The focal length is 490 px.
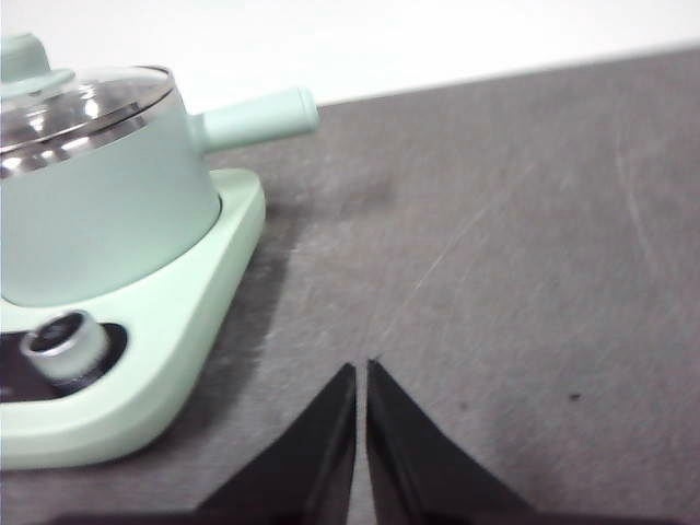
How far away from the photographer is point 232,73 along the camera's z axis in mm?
697

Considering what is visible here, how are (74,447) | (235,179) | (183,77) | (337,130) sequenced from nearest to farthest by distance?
(74,447) → (235,179) → (337,130) → (183,77)

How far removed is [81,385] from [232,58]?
0.569m

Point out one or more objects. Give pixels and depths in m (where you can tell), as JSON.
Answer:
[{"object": "steamer", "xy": [100, 209], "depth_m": 0.269}, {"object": "glass lid", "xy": [82, 104]}]

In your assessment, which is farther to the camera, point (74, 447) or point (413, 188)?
point (413, 188)

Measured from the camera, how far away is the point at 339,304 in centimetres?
33.0

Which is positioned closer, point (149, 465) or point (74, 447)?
point (74, 447)

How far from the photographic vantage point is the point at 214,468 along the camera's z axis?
24.5 centimetres

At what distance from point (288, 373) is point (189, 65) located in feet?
1.853

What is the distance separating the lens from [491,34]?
648 millimetres

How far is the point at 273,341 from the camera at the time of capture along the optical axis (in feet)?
1.024

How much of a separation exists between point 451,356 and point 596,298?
0.094 m

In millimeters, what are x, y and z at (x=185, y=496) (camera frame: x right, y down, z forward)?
(-82, 112, 236)

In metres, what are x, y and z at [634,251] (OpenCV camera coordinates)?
(0.177, -0.006, 0.318)

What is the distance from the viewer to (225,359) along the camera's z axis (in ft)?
1.007

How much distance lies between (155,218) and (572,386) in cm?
24.6

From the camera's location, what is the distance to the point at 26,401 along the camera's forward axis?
0.748ft

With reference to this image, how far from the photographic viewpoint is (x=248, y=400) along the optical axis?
276mm
